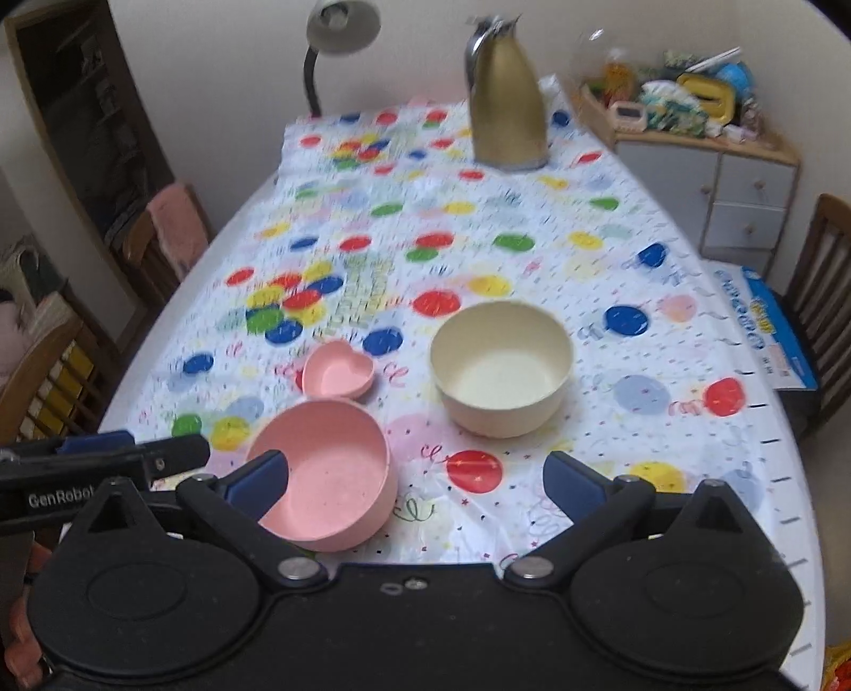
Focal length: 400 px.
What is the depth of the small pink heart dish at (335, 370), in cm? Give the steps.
True span ≈ 6.8 cm
Edge pixels: (303, 369), (374, 369)
Apparent span = 374 − 303 = 71 px
Depth = focal length × true span / apparent span = 400 × 6.8 / 71 = 38.3 cm
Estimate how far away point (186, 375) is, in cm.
42.0
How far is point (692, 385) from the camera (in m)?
0.29
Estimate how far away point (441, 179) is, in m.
0.60
